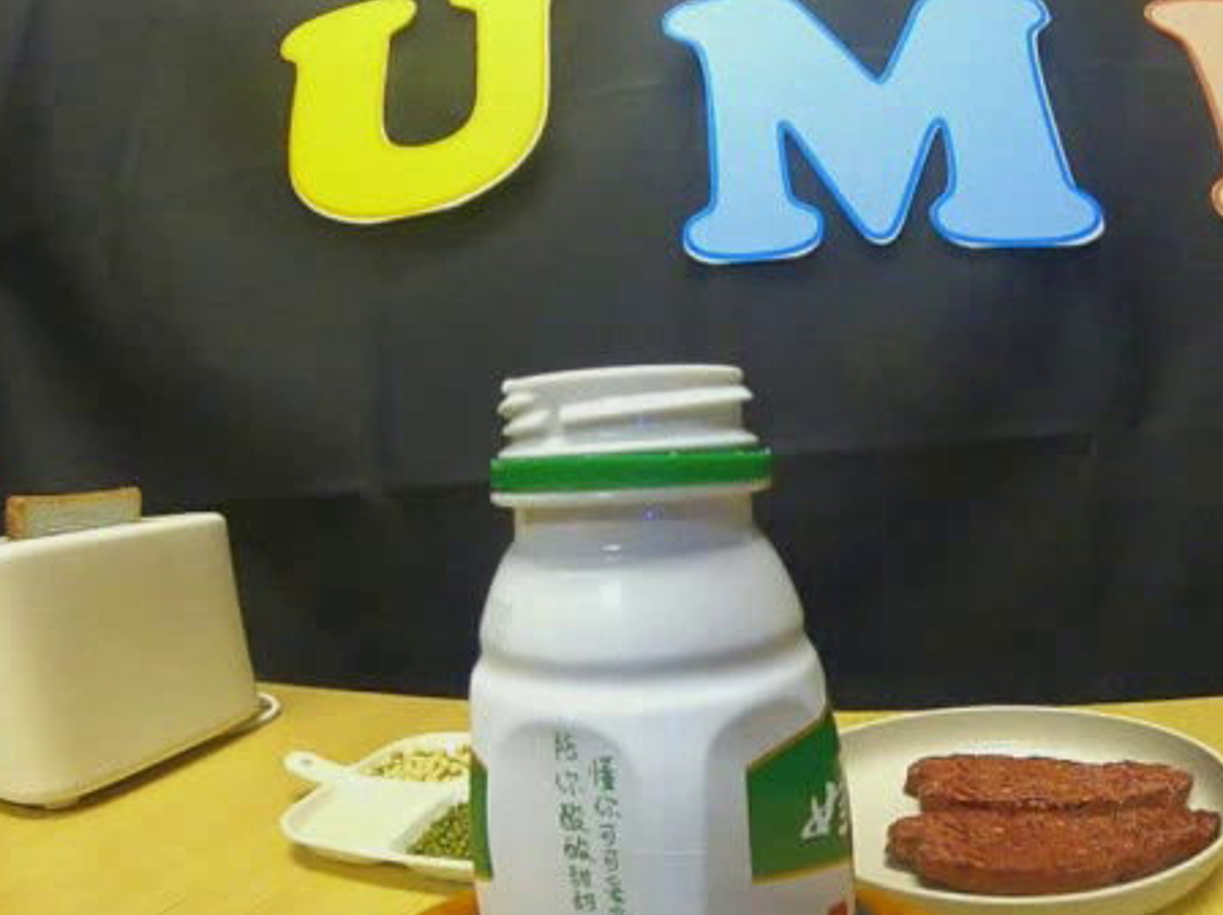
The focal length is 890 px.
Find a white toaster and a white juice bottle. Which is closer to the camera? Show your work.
White toaster: pixel (77, 624), depth ≈ 42.0 cm
White juice bottle: pixel (657, 782), depth ≈ 9.8 cm
Compare the depths: 9.8 < 42.0
Answer: white juice bottle
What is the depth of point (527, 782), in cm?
10.4
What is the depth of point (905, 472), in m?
0.636
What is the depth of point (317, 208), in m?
0.686
